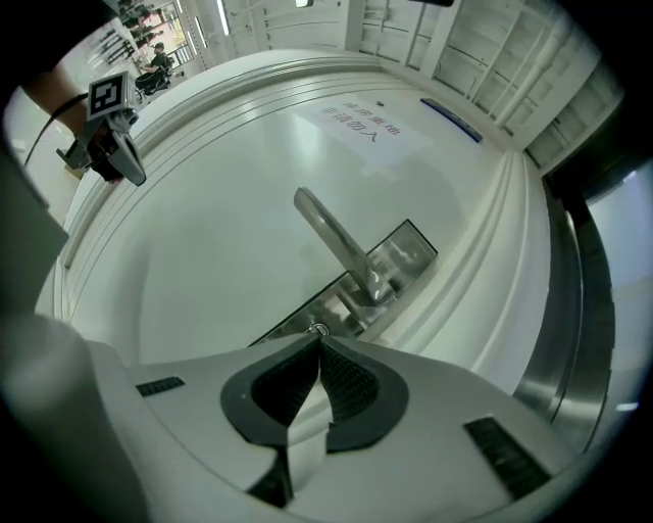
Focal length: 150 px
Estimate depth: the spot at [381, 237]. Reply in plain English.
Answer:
Looking through the camera, the spot at [381, 237] is about 0.212 metres away.
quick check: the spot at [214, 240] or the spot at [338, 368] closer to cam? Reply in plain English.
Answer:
Of the spot at [214, 240] and the spot at [338, 368], the camera is closer to the spot at [338, 368].
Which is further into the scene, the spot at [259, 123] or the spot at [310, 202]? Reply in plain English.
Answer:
Of the spot at [259, 123] and the spot at [310, 202], the one with the larger depth is the spot at [259, 123].
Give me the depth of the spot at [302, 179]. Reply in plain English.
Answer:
Relative to the camera, the spot at [302, 179] sits at a depth of 0.236 metres.
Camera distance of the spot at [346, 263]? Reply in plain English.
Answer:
The spot at [346, 263] lies at roughly 0.133 metres from the camera.
